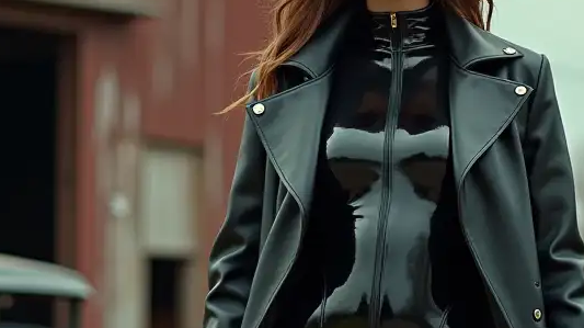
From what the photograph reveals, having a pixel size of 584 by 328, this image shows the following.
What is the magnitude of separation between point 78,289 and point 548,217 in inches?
332

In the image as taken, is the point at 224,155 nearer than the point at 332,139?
No

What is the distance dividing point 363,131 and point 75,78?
62.0 ft

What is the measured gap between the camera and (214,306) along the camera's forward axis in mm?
4119

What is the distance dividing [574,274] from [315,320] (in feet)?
1.79

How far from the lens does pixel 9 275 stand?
39.4 ft

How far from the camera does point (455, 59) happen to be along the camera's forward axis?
13.6ft

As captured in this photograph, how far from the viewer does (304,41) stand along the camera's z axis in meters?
4.26

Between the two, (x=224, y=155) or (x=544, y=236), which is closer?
(x=544, y=236)

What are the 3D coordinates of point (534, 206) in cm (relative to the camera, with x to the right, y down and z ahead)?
(50, 9, 405)

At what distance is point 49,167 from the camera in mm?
30114

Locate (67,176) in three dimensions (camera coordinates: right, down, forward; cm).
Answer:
(-258, 14, 2264)

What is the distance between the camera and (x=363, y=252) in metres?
3.88

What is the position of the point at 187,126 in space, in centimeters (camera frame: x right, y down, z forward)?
(-125, -45, 2369)

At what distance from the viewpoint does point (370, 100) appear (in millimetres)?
4087

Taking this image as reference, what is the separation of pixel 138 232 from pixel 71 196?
0.98 metres

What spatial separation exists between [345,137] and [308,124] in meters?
0.10

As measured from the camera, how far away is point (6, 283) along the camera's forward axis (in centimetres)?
1191

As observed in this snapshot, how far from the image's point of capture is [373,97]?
4.09 metres

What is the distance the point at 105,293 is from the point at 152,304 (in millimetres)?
2968

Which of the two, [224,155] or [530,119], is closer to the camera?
[530,119]
